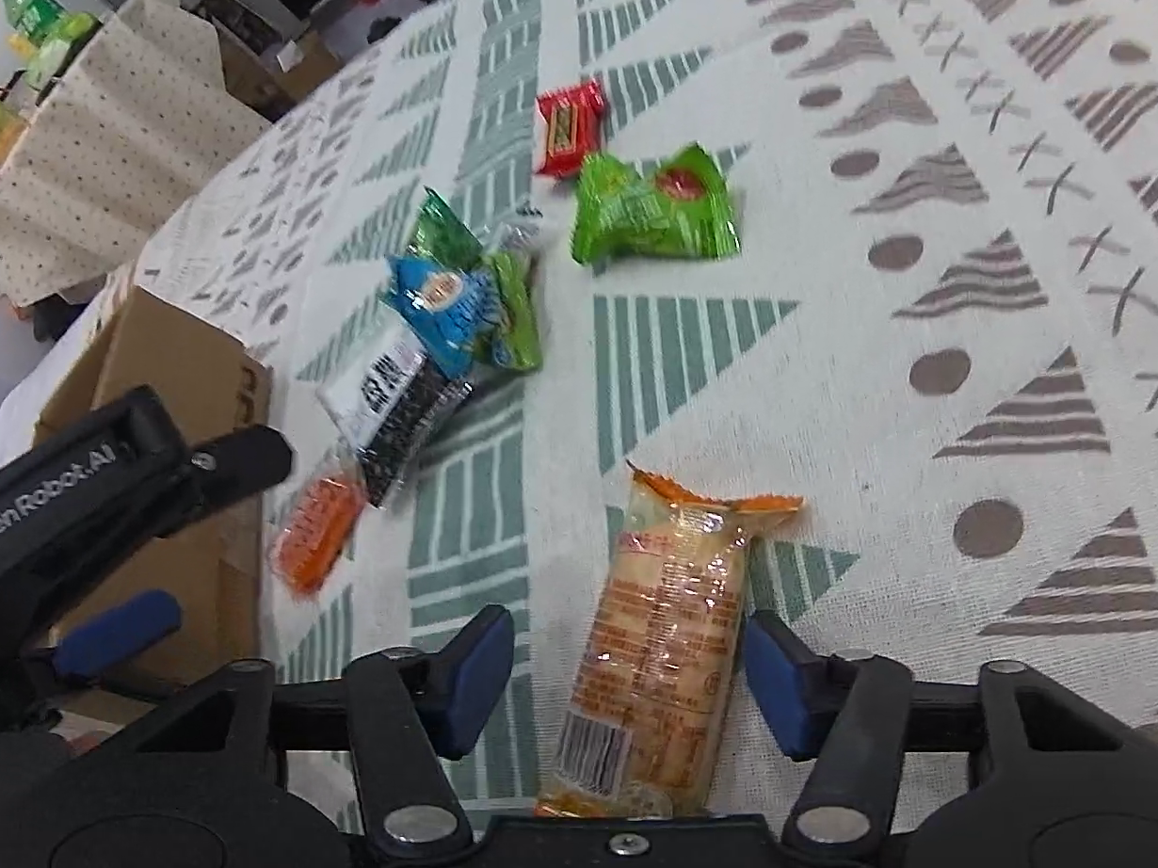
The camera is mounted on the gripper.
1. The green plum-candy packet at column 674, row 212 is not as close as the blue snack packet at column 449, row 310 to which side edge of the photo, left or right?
left
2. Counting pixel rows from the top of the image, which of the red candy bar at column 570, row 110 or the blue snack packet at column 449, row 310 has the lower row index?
the red candy bar
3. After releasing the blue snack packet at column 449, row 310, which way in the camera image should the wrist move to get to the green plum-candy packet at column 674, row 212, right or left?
right
